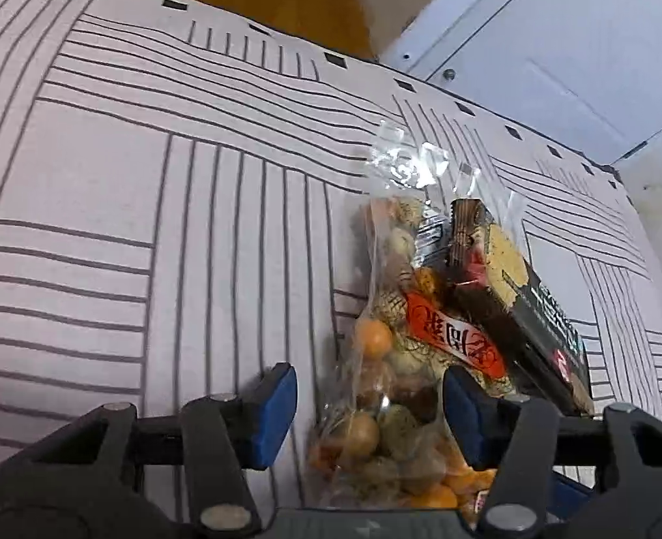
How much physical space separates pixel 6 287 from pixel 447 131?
27.5 centimetres

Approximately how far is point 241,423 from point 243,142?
142 mm

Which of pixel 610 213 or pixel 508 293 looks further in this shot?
pixel 610 213

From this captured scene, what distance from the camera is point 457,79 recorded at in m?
1.21

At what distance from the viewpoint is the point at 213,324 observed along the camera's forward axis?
165 millimetres

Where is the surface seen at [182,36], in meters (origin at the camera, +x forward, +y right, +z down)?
(0.228, -0.080, -0.121)

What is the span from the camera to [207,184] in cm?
19.0

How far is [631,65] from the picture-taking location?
1.12 m

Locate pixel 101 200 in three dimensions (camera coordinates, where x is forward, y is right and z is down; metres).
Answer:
(0.162, -0.084, -0.025)

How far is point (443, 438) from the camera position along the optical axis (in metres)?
0.15

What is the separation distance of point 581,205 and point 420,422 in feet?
0.98

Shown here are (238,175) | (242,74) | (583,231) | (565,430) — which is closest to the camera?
(565,430)

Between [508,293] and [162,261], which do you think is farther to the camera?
[508,293]

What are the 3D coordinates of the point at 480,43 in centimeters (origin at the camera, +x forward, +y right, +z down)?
(109.5, 37.0, -57.1)

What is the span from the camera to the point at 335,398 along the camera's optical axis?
0.17m

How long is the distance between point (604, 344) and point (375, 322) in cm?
20.9

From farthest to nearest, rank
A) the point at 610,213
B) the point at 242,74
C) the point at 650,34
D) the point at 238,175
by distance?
the point at 650,34, the point at 610,213, the point at 242,74, the point at 238,175

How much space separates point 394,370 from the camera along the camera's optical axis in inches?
6.29

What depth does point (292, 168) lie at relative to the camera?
0.22 m

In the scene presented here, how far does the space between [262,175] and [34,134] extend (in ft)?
0.33

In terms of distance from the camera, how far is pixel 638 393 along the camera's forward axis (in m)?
0.29

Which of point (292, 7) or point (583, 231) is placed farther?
point (292, 7)

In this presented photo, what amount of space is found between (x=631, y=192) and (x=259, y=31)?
1662mm
